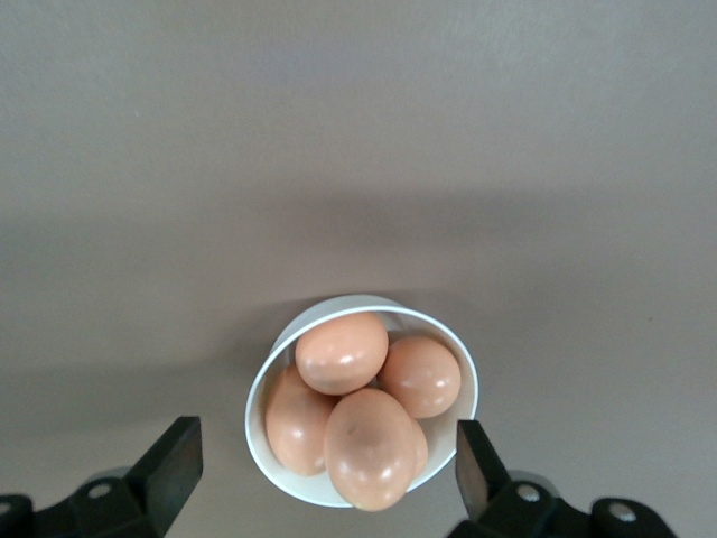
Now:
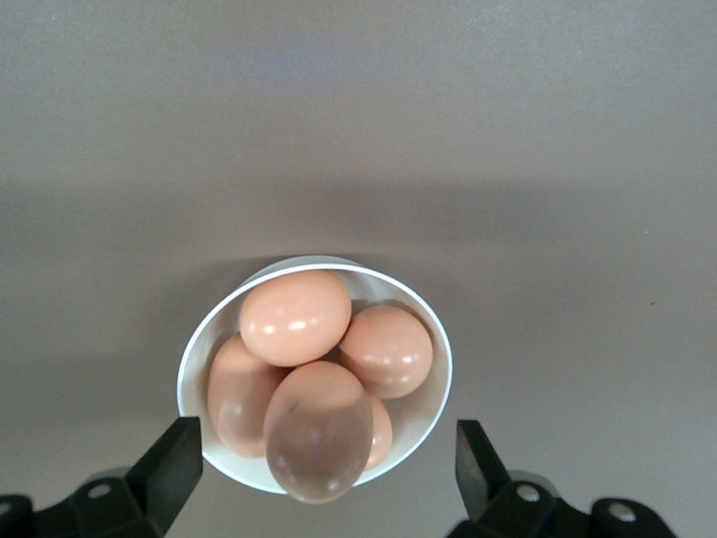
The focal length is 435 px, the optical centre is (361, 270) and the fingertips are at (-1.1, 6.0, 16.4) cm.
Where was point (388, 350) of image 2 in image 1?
[423, 376]
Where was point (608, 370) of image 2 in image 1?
[615, 379]
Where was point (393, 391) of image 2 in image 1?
[430, 411]
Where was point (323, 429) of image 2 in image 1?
[377, 448]
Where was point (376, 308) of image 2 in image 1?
[409, 338]
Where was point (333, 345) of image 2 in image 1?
[375, 374]
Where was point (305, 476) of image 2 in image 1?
[364, 489]
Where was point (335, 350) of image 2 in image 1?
[377, 377]
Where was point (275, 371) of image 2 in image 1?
[328, 399]
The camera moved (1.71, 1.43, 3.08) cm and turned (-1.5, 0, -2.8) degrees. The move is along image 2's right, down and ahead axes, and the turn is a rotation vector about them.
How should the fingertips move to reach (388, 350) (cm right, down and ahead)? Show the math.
Same point in image 1: (423, 376)
Lens distortion: small
Corrected for the turn = (423, 376) rotated by (1.5, 0, 2.8) degrees = (418, 367)
Parallax in x = 418 − 388 = 30 px
Pixels from centre = 418 − 361 = 57 px
Depth = (focal length × move right − pixels from centre × move ahead) ÷ parallax = (435 × 1.71 − 57 × 3.08) ÷ 30 = (743.85 − 175.56) ÷ 30 = 568.29 ÷ 30 = 18.9 cm
Right of the camera = (x − centre x) × depth ÷ focal length = (388 − 361) × 18.9 ÷ 435 = 1.2 cm
Down from the camera = (y − centre y) × depth ÷ focal length = (350 − 270) × 18.9 ÷ 435 = 3.5 cm
Offset = (right, down, depth) − fingertips = (1.2, 3.5, 18.9) − (-1.1, 6.0, 16.4) = (2.3, -2.5, 2.5) cm
Between the fingers? no
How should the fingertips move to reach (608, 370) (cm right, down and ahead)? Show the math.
Same point in image 1: (615, 379)
Lens distortion: small
Corrected for the turn = (615, 379) rotated by (1.5, 0, 2.8) degrees = (608, 379)
Parallax in y = 379 − 370 = 9 px, too small to triangulate
Depth by eye ≈ 27.5 cm
Right of the camera ≈ 15.8 cm
Down from the camera ≈ 6.4 cm
Offset = (right, down, depth) − fingertips = (15.8, 6.4, 27.5) − (-1.1, 6.0, 16.4) = (16.9, 0.4, 11.1) cm
Between the fingers? no
